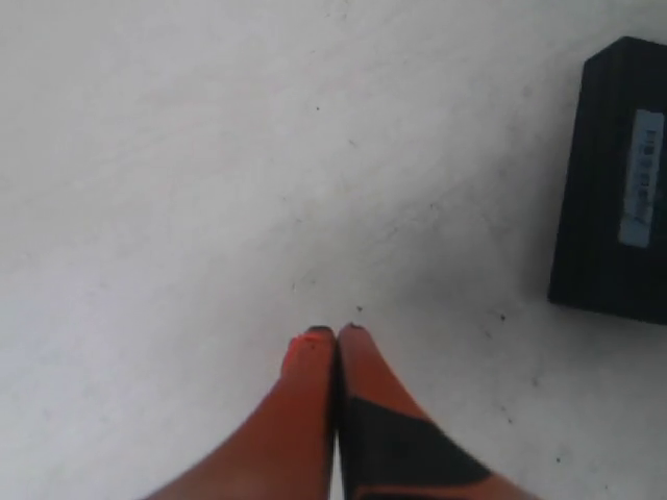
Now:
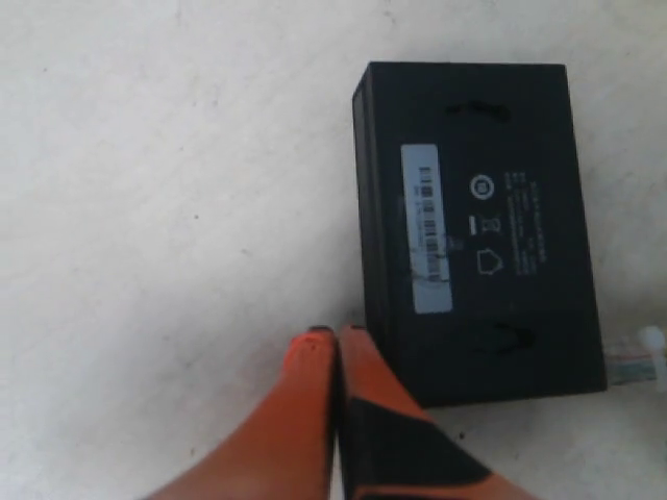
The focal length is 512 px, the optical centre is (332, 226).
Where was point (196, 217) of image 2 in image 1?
[325, 111]
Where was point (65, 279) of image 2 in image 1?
[220, 143]
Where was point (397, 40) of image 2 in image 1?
out of view
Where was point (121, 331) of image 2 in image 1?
[257, 191]
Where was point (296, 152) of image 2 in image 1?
[414, 69]
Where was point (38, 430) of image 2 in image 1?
[189, 253]
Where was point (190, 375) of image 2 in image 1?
[304, 234]
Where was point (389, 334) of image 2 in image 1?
moved
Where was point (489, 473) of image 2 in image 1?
on the gripper
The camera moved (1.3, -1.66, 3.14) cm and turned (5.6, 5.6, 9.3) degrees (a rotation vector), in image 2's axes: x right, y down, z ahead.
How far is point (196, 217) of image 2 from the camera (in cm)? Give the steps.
Match in image 1: (325, 111)
Lens distortion: small
With the camera's turn undone = (325, 111) rotated by (-5.6, -5.6, -9.3) degrees = (261, 168)
Disparity in x = 261 - 196 = 65 px
Pixels from centre = 261 - 332 = -71 px
Depth = (focal length * move right - pixels from centre * move ahead) / disparity = (512 * 1.3 - (-71) * 3.14) / 65 = (665.6 - (-222.94)) / 65 = 888.54 / 65 = 13.7 cm
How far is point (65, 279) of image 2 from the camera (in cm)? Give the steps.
Match in image 1: (220, 143)
Lens distortion: small
With the camera's turn undone = (220, 143) rotated by (-5.6, -5.6, -9.3) degrees = (160, 216)
Disparity in x = 160 - 65 = 95 px
Pixels from centre = 160 - 332 = -172 px
Depth = (focal length * move right - pixels from centre * move ahead) / disparity = (512 * 1.3 - (-172) * 3.14) / 95 = (665.6 - (-540.08)) / 95 = 1205.68 / 95 = 12.7 cm
